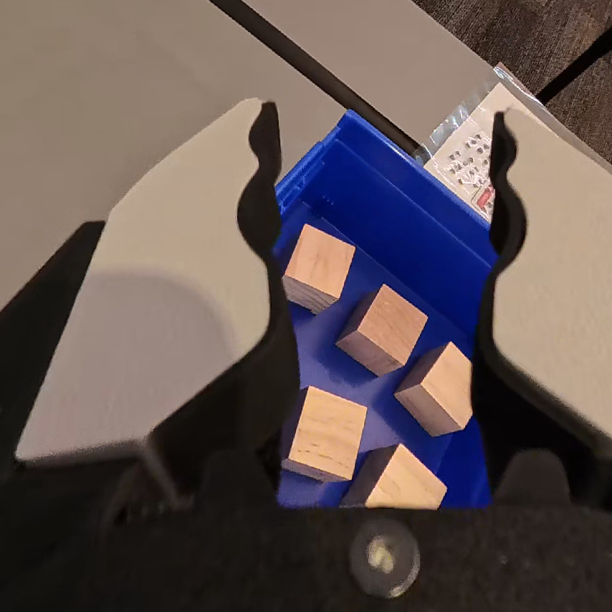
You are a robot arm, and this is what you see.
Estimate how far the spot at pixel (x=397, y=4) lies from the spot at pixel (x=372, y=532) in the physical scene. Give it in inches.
approx 22.9 in

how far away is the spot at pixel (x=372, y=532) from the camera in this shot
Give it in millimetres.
About 57 mm from the camera.

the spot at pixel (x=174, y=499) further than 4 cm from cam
Yes.

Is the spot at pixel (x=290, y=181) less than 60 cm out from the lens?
Yes.

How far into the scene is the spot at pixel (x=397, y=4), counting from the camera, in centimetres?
Estimated at 53.1 cm.

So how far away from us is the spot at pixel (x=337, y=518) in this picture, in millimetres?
Roughly 58 mm from the viewpoint.

